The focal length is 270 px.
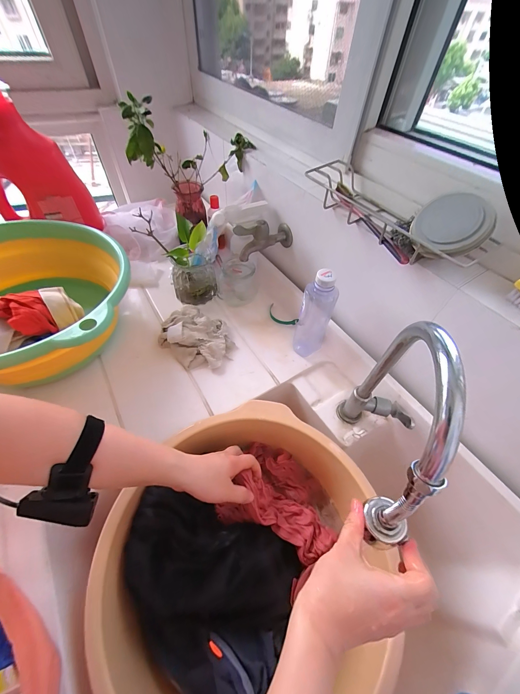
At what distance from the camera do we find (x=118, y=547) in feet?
1.162

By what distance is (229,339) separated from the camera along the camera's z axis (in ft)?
1.818

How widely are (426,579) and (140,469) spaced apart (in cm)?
30.2

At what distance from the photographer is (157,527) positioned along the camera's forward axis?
1.206ft

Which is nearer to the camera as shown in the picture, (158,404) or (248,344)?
(158,404)

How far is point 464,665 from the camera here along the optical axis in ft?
1.094

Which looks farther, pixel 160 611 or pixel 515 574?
pixel 515 574

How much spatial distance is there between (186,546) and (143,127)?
2.425 feet

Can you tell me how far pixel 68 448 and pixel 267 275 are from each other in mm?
550

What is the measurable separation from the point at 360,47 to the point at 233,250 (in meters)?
0.381

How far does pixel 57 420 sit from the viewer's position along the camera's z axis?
281 millimetres

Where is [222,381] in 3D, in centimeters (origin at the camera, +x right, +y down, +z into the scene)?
(-7.0, 6.5, 51.2)

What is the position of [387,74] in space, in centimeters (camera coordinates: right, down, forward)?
(18.3, -39.1, 38.8)

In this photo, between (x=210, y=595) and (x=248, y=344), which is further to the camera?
(x=248, y=344)

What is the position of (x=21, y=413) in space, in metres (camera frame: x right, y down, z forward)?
(-0.235, 0.066, 0.266)

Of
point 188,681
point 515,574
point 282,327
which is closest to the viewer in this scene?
point 188,681

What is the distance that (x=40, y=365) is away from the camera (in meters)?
0.409

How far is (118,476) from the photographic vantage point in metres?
0.302

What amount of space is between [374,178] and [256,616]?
0.659m

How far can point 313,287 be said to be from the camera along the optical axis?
0.453 meters

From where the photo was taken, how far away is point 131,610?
1.096 feet

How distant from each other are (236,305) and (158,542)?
0.455m

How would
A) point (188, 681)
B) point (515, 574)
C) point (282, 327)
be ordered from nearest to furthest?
point (188, 681)
point (515, 574)
point (282, 327)
